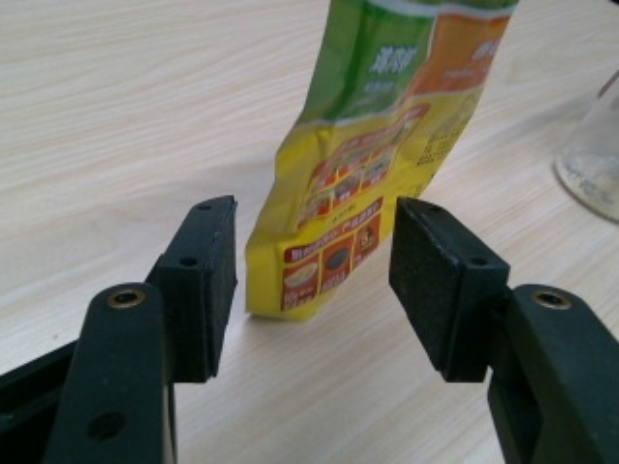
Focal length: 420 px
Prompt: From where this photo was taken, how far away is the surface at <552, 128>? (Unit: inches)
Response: 12.7 in

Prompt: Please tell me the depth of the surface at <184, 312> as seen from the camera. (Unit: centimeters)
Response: 7.9 cm

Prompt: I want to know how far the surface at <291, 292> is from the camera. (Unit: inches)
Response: 6.5 in

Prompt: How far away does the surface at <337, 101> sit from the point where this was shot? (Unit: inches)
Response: 4.3 in

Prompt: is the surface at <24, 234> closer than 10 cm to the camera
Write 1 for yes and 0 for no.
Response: 0

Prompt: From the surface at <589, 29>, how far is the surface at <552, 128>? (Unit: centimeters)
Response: 22.8 cm

